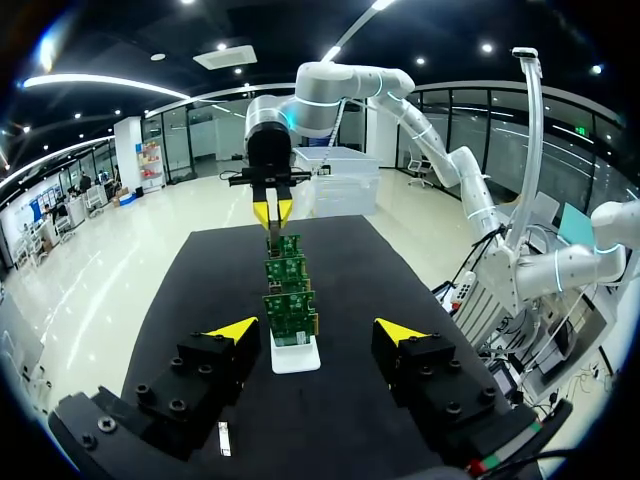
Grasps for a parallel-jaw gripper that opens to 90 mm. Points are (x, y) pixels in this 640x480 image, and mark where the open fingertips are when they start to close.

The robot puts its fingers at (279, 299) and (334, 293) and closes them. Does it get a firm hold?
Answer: No

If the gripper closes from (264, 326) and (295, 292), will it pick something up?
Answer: Yes

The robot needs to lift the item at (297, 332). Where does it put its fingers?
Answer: [[261, 306], [319, 304]]

